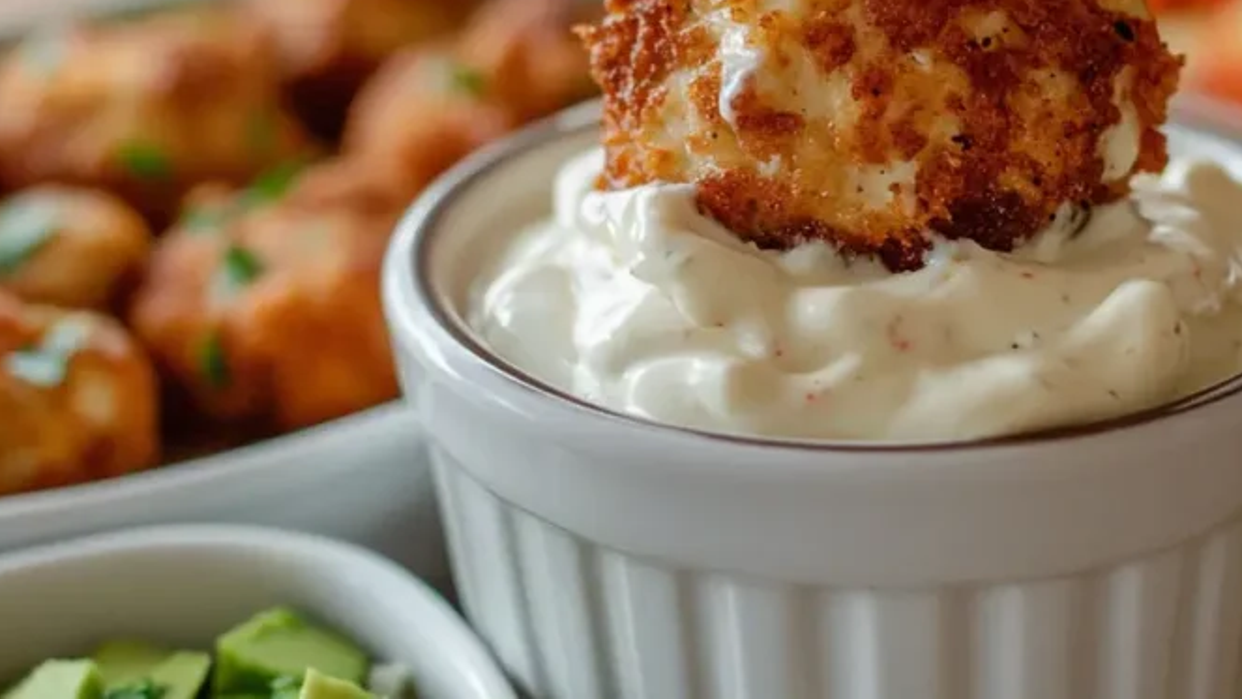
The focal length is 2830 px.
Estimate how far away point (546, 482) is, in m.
0.211
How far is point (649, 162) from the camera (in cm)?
22.1
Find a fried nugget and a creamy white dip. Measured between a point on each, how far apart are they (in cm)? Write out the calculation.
Fried nugget: pixel (892, 53), depth ≈ 21.4 cm
Creamy white dip: pixel (894, 328), depth ≈ 21.0 cm
Offset across the image ≈ 2.1 cm
Depth offset = 21.4 - 21.0 = 0.4 cm
Distance = √(offset across the image² + depth offset²) = √(2.1² + 0.4²) = 2.1 cm
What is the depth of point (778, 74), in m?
0.214
